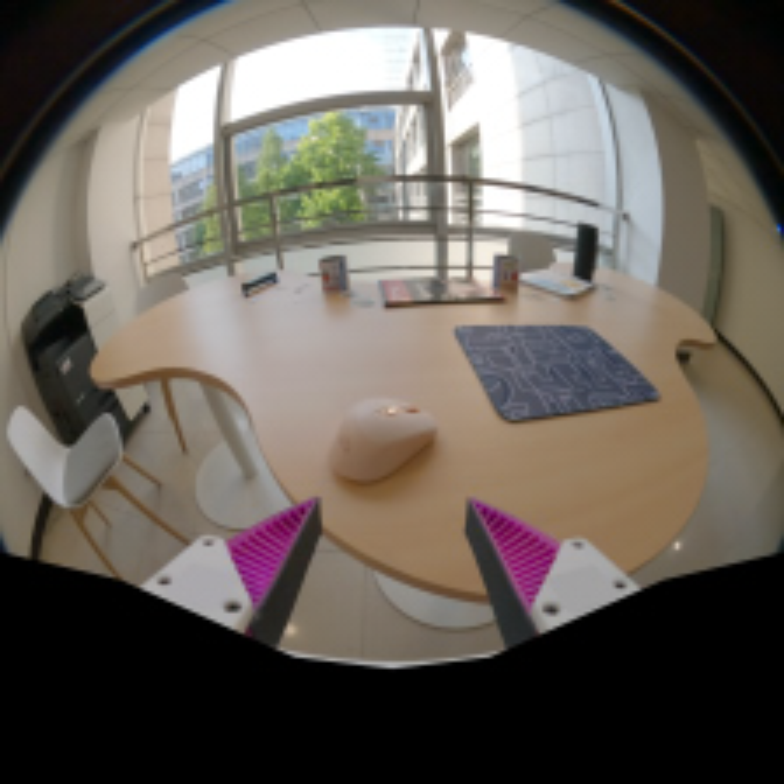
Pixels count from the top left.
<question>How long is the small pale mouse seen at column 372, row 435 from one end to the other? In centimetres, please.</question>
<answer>9.5 centimetres</answer>
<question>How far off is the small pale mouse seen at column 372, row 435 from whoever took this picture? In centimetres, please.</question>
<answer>26.7 centimetres</answer>
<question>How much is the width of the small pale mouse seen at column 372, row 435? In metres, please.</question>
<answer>0.068 metres</answer>
